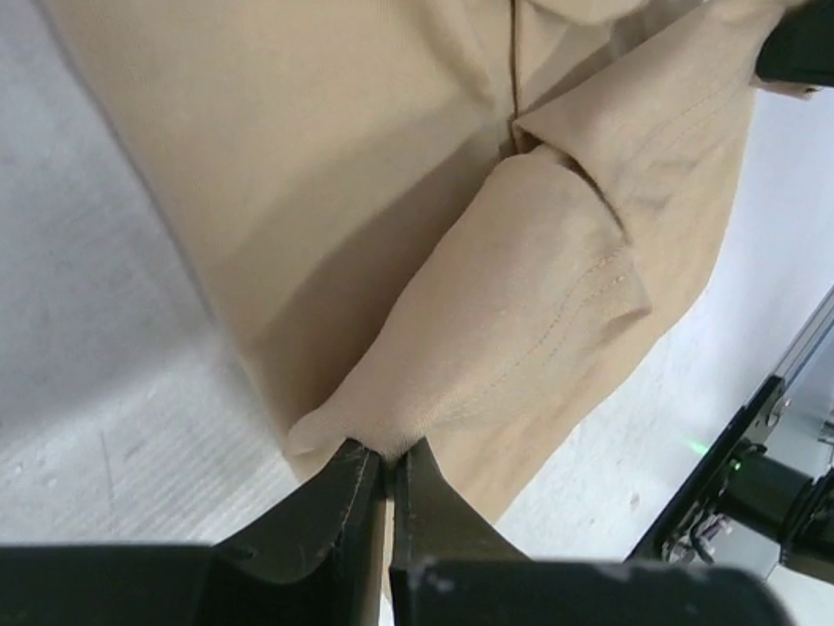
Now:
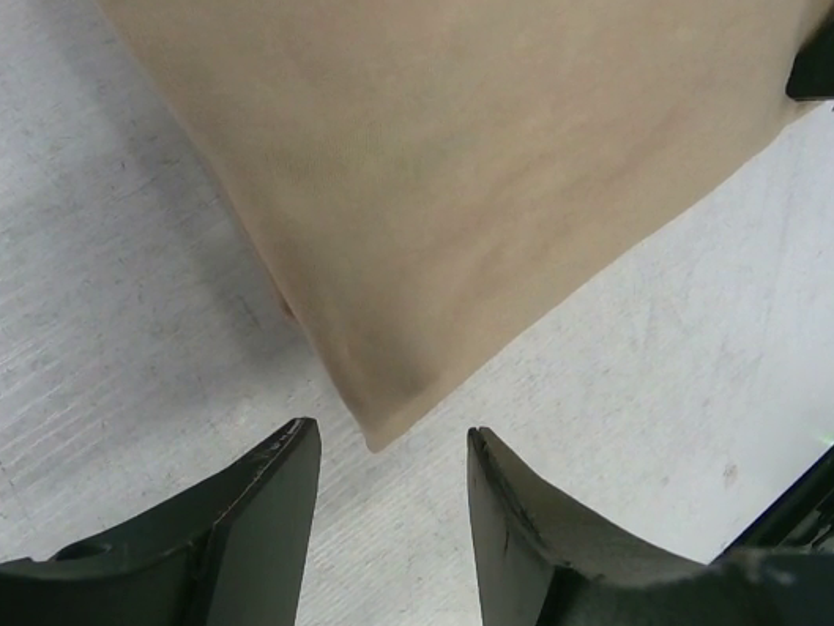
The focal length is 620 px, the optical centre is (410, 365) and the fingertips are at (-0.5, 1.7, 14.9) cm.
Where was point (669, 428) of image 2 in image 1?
[595, 487]
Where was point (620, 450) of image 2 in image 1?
[563, 512]
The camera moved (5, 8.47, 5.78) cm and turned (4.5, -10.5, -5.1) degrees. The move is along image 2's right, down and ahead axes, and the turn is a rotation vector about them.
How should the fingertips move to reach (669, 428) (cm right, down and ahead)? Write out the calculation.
Same point in image 1: (595, 487)
Lens distortion: small
With the camera's turn undone = (595, 487) rotated by (-4.5, 10.5, 5.1) degrees = (717, 573)
Shift in y = 573 − 428 = 145 px
Pixels from centre = 573 − 365 = 208 px
Depth = (focal length × move down − pixels from centre × move ahead) / shift = (620 × 8.47 − 208 × 5.78) / 145 = (5251.4 − 1202.24) / 145 = 4049.16 / 145 = 27.9 cm
Right of the camera = (x − centre x) × depth / focal length = (669 − 410) × 27.9 / 620 = 11.7 cm
Down from the camera = (y − centre y) × depth / focal length = (428 − 365) × 27.9 / 620 = 2.8 cm
From the fingertips = (right, down, depth) − fingertips = (11.7, 2.8, 27.9) − (-0.5, 1.7, 14.9) = (12.2, 1.1, 13.0) cm
Would the fingertips close on that exact spot? no
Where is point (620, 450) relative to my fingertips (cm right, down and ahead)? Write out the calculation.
Same point in image 1: (563, 512)
Lens distortion: small
With the camera's turn undone = (563, 512) rotated by (-4.5, 10.5, 5.1) degrees = (678, 596)
Shift in y = 596 − 450 = 146 px
Pixels from centre = 596 − 365 = 231 px
Depth = (focal length × move down − pixels from centre × move ahead) / shift = (620 × 8.47 − 231 × 5.78) / 146 = (5251.4 − 1335.18) / 146 = 3916.22 / 146 = 26.8 cm
Right of the camera = (x − centre x) × depth / focal length = (620 − 410) × 26.8 / 620 = 9.1 cm
Down from the camera = (y − centre y) × depth / focal length = (450 − 365) × 26.8 / 620 = 3.7 cm
From the fingertips = (right, down, depth) − fingertips = (9.1, 3.7, 26.8) − (-0.5, 1.7, 14.9) = (9.6, 2.0, 11.9) cm
Would the fingertips close on that exact spot? no
